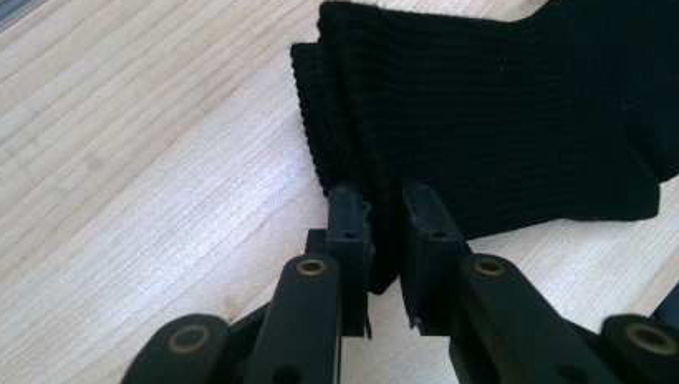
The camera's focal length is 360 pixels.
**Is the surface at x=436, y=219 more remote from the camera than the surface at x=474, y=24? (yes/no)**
no

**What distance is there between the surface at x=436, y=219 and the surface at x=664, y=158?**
approximately 12.3 cm

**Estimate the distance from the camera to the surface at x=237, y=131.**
approximately 14.6 cm

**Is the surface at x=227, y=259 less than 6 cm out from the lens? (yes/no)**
no

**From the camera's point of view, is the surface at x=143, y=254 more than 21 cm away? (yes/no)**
no

